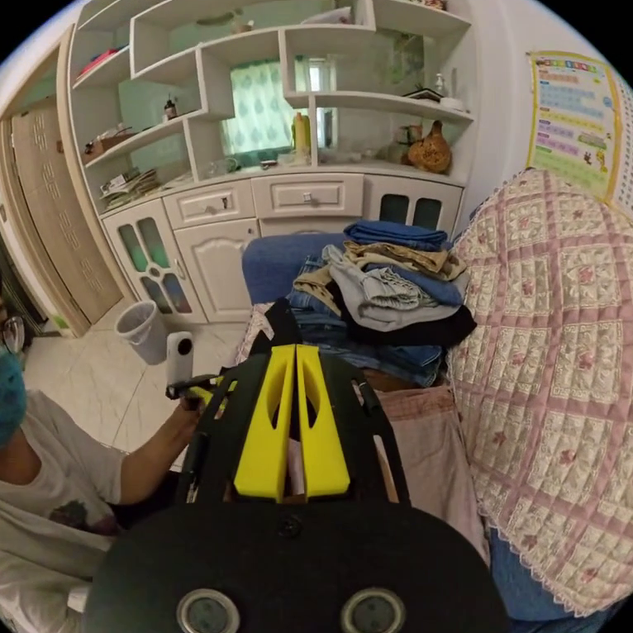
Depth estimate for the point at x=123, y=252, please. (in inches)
Maybe 41.6in.

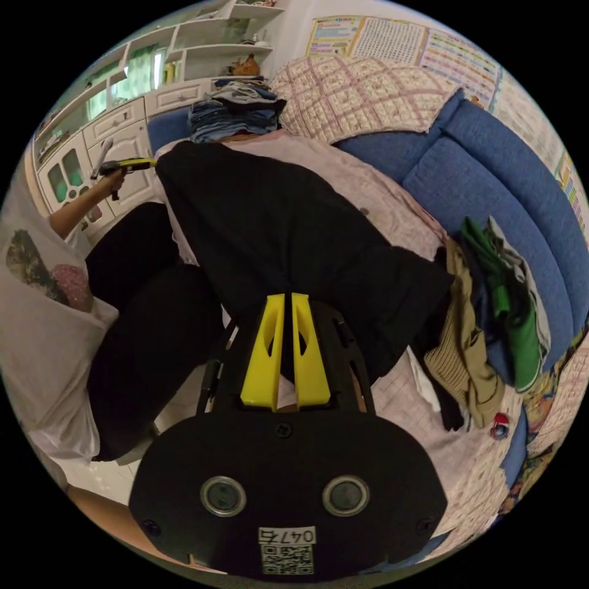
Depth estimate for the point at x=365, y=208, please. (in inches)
Maybe 17.2in.

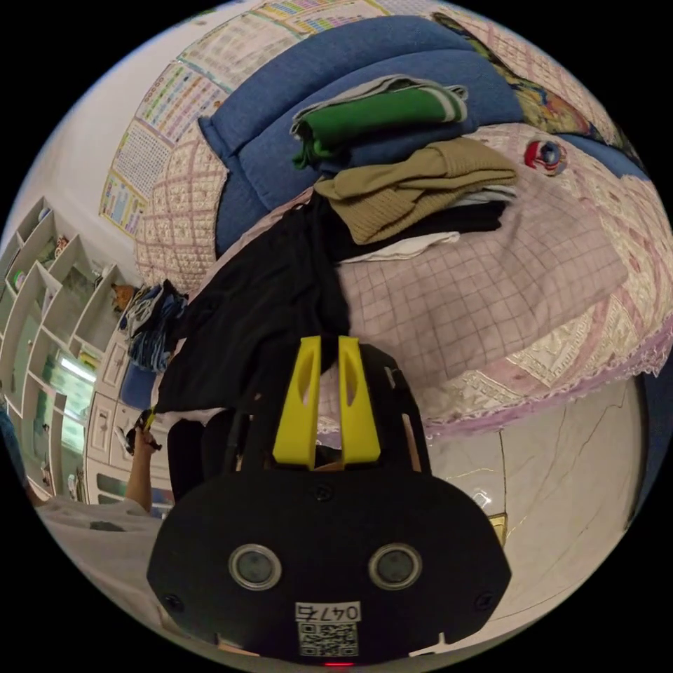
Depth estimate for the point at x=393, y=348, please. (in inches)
Maybe 8.5in.

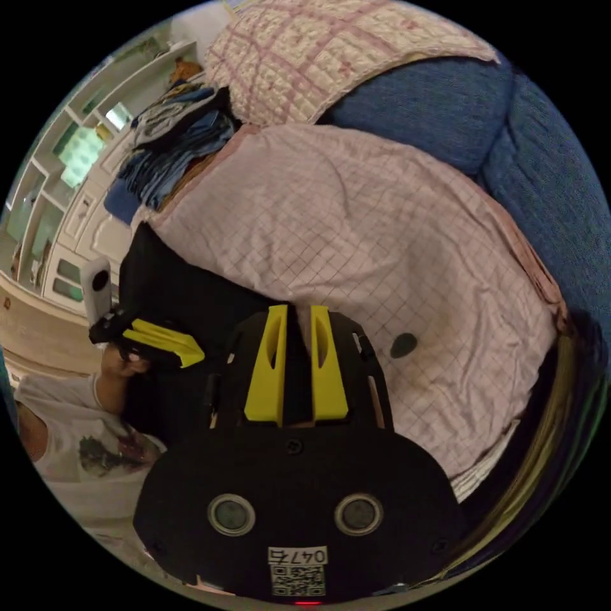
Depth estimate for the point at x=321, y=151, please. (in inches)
Maybe 11.2in.

